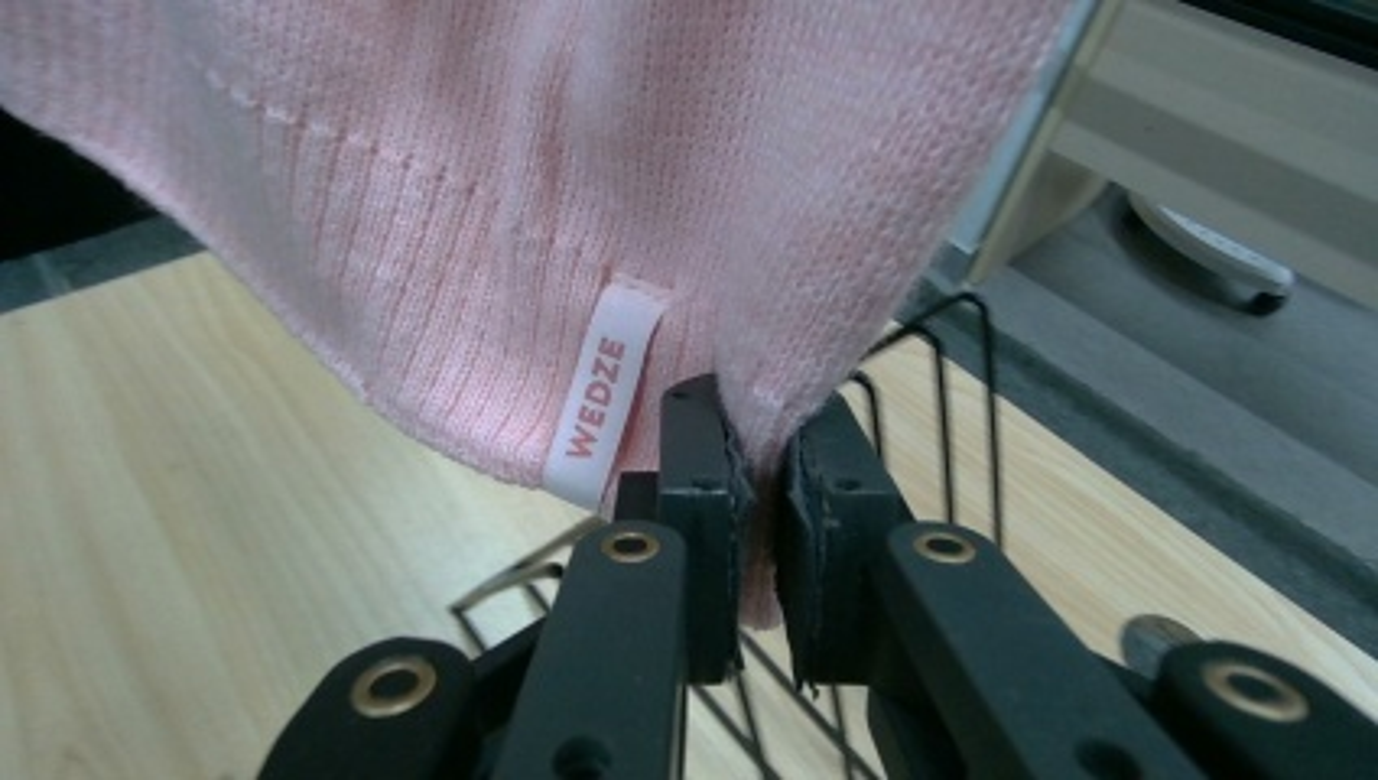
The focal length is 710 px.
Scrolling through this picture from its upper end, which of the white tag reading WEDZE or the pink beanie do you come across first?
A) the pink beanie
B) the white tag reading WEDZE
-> A
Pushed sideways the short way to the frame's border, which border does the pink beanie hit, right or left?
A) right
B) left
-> B
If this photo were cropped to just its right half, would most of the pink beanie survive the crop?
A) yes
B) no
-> B
